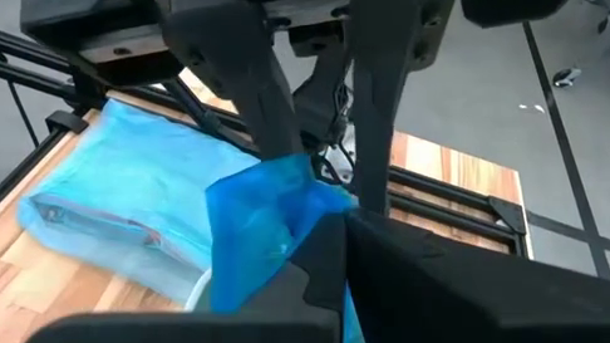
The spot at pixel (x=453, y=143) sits 2.055m from the camera.
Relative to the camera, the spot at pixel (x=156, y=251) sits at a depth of 0.520m.
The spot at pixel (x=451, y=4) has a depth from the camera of 0.119m.
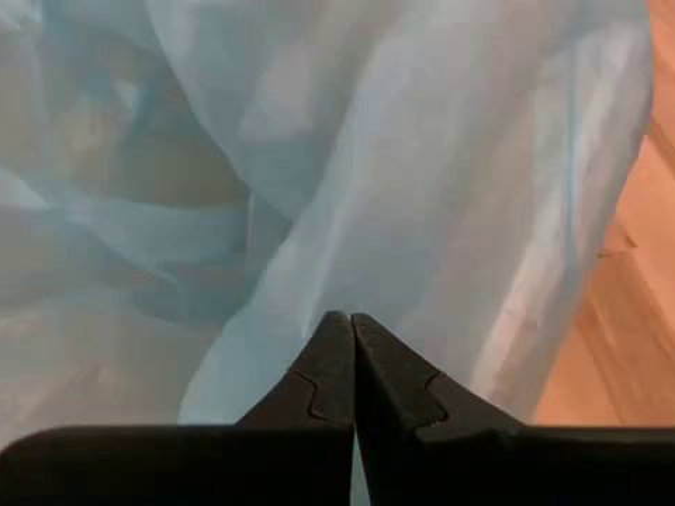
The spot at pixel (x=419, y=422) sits 0.060m from the camera.
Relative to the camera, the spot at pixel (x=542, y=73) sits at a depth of 0.128m.
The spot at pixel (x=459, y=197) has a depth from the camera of 0.118m.
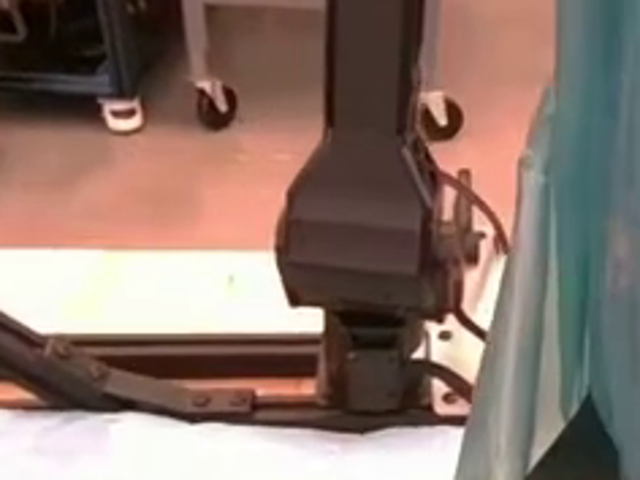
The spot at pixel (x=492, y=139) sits 2.142m from the camera.
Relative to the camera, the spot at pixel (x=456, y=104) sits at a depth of 2.263m.
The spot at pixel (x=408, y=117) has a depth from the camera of 0.387m.
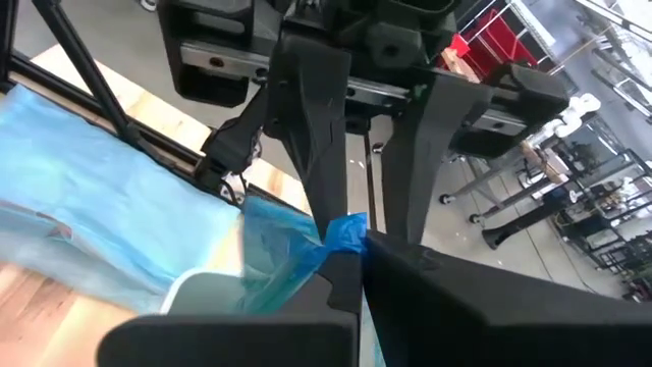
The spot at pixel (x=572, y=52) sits 4.532m from the camera.
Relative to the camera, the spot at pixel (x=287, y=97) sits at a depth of 0.143m.
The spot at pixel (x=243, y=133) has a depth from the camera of 0.567m.
